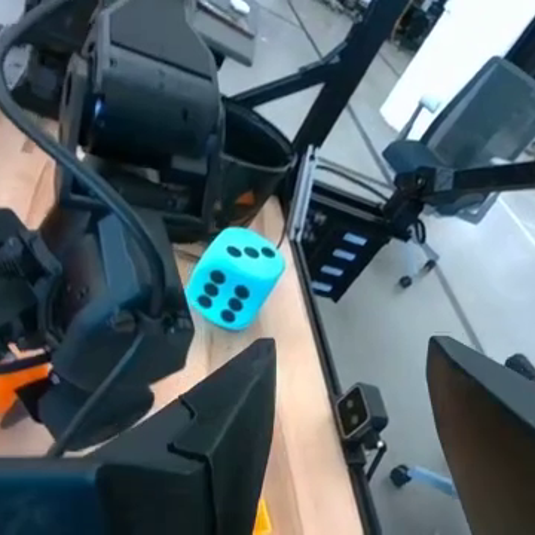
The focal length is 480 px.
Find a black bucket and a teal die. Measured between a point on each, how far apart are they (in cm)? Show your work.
Black bucket: pixel (254, 138), depth ≈ 65.3 cm
Teal die: pixel (238, 272), depth ≈ 48.7 cm
Difference in the image plane ≈ 18.1 cm
Depth difference = 65.3 - 48.7 = 16.6 cm
Total distance = √(difference in the image plane² + depth difference²) = √(18.1² + 16.6²) = 24.6 cm
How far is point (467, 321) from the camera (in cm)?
271.5
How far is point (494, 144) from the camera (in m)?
2.557
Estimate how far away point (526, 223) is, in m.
4.714
